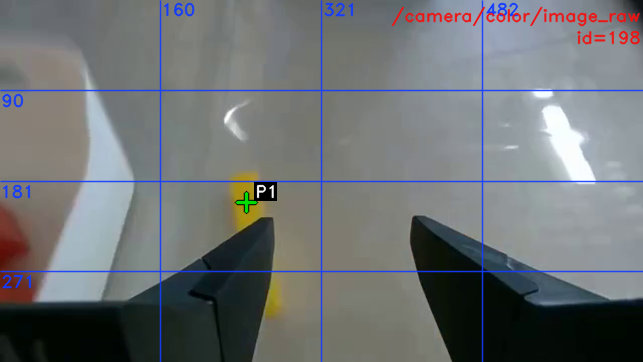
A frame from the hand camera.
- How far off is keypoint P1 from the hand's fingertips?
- 3.3 inches
